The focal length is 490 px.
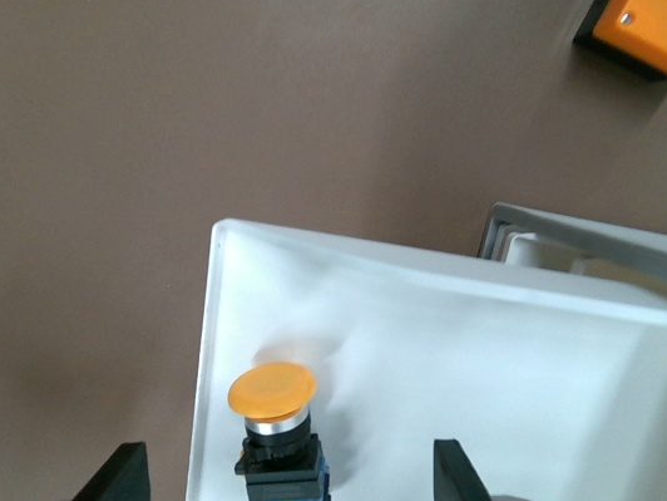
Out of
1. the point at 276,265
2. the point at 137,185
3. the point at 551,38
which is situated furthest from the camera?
the point at 137,185

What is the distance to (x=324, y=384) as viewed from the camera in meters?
0.243

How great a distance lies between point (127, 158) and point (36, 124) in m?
0.081

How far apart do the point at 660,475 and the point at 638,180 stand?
0.264 metres

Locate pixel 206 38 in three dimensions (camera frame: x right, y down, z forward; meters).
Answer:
(-0.103, -0.171, 0.396)

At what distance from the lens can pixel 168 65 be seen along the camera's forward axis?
40.1 cm

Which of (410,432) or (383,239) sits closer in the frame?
(410,432)

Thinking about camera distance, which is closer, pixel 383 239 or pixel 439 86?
pixel 439 86

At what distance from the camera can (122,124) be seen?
0.413 metres

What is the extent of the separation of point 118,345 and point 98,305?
4.3 cm

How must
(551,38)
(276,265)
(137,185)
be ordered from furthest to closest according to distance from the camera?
(137,185)
(551,38)
(276,265)

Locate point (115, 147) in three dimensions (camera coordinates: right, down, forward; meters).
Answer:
(-0.188, -0.089, 0.417)

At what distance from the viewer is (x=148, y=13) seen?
392 mm

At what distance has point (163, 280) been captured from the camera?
444mm

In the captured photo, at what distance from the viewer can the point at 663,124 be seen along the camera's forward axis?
1.328 feet

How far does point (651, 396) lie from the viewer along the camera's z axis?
0.761 ft

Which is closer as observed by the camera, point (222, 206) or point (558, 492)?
point (558, 492)

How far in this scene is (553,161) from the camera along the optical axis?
0.414 meters

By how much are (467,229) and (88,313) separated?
358 millimetres

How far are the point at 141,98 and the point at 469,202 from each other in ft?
0.959

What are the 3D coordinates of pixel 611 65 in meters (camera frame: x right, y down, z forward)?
(0.221, -0.146, 0.394)

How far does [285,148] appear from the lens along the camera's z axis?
0.416 m

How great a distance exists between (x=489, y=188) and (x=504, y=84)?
0.276ft
